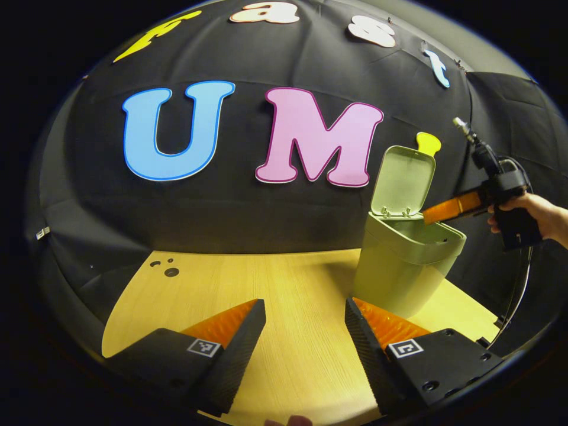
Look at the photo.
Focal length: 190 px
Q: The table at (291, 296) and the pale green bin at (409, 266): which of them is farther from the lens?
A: table
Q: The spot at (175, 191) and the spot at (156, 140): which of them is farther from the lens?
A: spot at (175, 191)
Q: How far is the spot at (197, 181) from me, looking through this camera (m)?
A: 0.471
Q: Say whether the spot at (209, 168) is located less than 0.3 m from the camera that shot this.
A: no
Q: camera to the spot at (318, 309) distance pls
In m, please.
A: 0.430
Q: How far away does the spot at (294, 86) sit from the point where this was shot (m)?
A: 0.394
